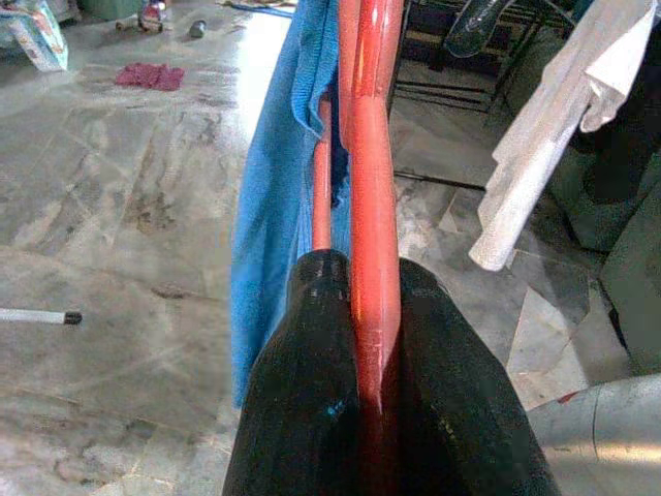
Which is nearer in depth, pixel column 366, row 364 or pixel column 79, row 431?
pixel column 366, row 364
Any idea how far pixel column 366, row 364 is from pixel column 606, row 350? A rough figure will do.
about 122 cm
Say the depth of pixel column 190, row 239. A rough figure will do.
about 111 cm
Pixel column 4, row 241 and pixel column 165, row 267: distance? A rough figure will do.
about 39 cm
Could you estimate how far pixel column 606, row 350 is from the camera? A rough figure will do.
about 105 cm
